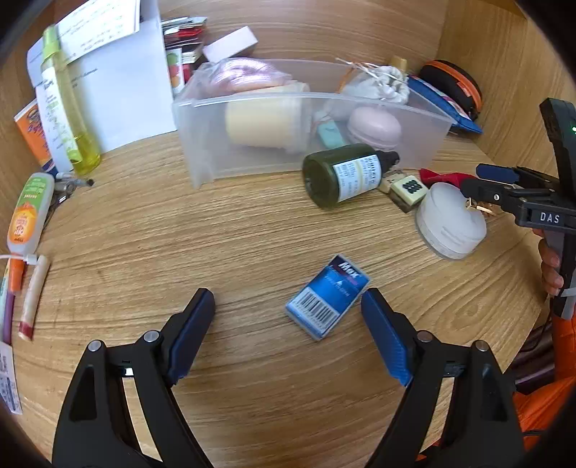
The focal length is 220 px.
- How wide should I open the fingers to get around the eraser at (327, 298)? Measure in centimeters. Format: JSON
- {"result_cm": 2.7}
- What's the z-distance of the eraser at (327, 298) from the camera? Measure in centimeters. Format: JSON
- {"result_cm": 11.9}
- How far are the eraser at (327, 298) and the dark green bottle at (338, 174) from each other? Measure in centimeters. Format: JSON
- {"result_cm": 7.9}
